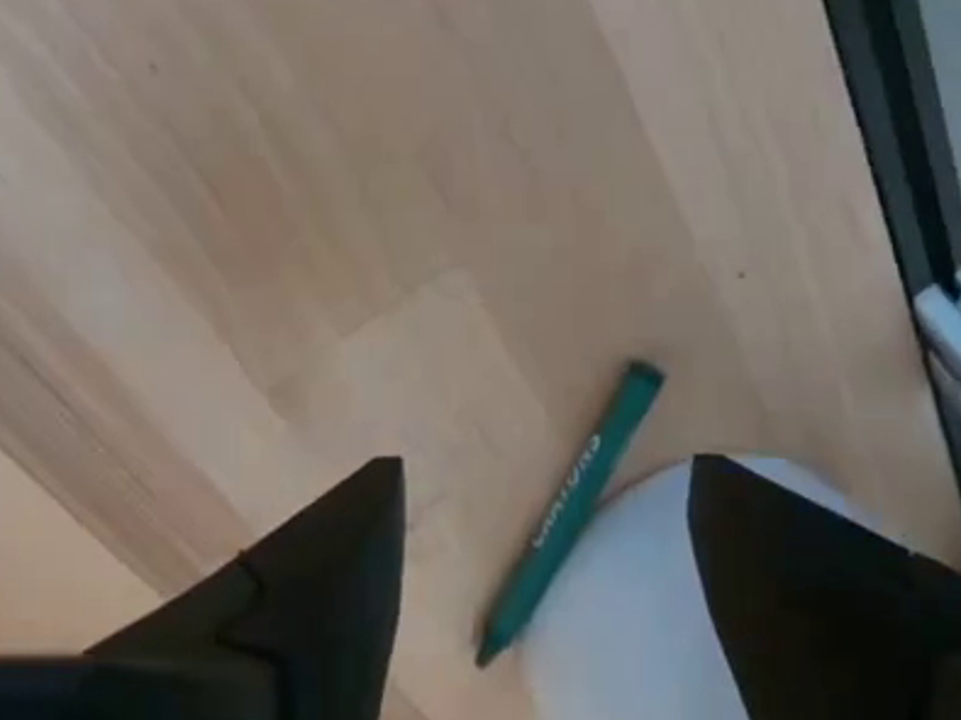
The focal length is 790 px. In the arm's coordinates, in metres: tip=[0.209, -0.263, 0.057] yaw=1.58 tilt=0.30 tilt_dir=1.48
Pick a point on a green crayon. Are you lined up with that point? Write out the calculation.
Green crayon: pixel (571, 511)
Where the gripper would land: (440, 343)
Offset right in the image ≈ 0.031 m
Offset up in the image ≈ -0.045 m
Image right, in the arm's axes = (cos(yaw), sin(yaw)) = (cos(1.58), sin(1.58)) = (-0.009, 1.000)
Image up, in the arm's axes = (-sin(yaw), cos(yaw)) = (-1.000, -0.009)
Move = offset right × image right + offset up × image up = 0.031 × (-0.009, 1.000) + (-0.045) × (-1.000, -0.009) = (0.045, 0.031) m
Goal = tip + move = (0.209, -0.263) + (0.045, 0.031) = (0.254, -0.232) m
Length of the move = √(0.045² + 0.031²) = 0.055 m
Lined up (within 0.02 m)? 0.055 ≥ 0.02, so no
